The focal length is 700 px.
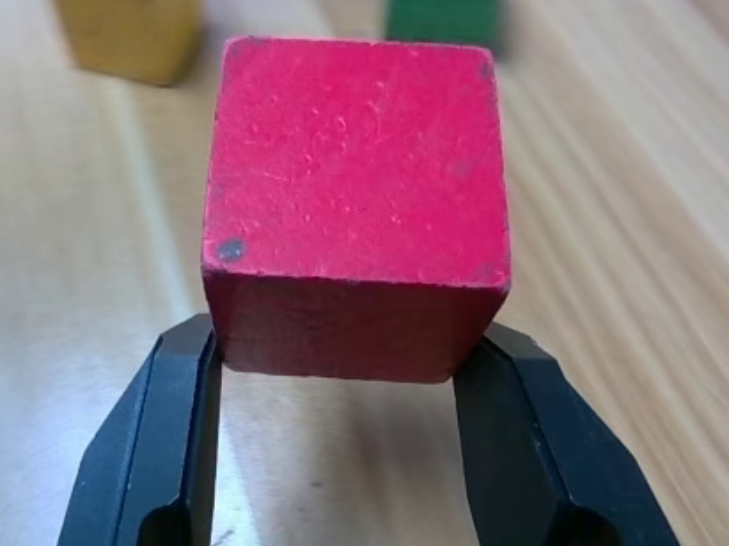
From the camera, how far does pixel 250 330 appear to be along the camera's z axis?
4.26 inches

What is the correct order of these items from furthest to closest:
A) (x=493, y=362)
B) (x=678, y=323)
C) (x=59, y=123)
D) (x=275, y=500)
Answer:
(x=59, y=123) > (x=678, y=323) > (x=275, y=500) > (x=493, y=362)

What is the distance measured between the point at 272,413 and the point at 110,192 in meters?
0.095

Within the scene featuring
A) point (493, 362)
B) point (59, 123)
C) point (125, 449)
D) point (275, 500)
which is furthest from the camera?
point (59, 123)

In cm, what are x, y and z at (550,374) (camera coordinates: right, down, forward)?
(2.7, 1.5, 10.7)

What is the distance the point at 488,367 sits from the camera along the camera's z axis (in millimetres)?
114

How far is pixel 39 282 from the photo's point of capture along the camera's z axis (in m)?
0.205

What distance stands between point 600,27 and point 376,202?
8.66 inches

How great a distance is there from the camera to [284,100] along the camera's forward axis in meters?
0.097

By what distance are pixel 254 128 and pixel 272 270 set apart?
0.021 m

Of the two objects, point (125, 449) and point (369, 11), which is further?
point (369, 11)

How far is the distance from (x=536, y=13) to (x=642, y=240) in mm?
106

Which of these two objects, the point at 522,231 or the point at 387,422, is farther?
the point at 522,231

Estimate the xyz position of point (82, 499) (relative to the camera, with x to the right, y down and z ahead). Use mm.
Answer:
(-33, 27, 78)

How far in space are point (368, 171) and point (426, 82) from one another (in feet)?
0.056

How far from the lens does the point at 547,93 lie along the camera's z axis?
0.259 metres

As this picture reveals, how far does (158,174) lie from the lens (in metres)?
0.230

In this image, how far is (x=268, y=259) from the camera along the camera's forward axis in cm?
9.0

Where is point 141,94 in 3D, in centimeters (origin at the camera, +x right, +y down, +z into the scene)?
(-8.1, -6.5, 24.8)

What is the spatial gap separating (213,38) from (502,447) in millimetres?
213

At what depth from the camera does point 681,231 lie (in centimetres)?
23.0

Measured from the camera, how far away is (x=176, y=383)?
0.326ft
